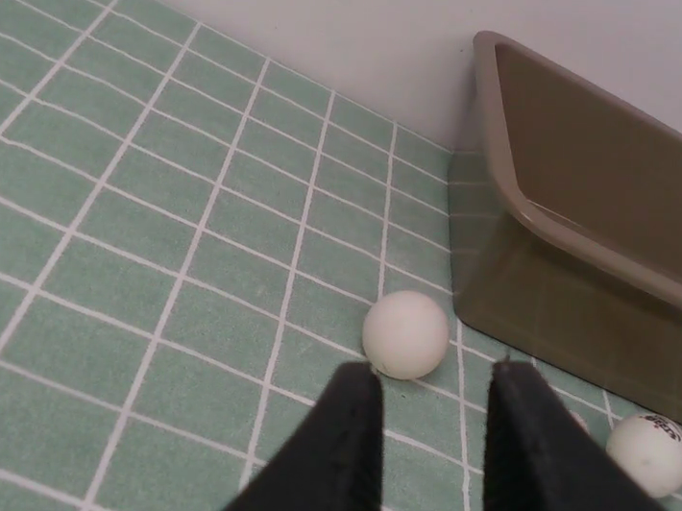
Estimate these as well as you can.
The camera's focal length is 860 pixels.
[request] How wide is the round white table tennis ball @ (406, 321), for grasping purposes? Round it. Spell it out.
[reply] Four centimetres.
[request] How far is the round white table tennis ball @ (406, 321) from me, looking through this camera? Round it. Spell it out.
[reply] Thirty-eight centimetres.
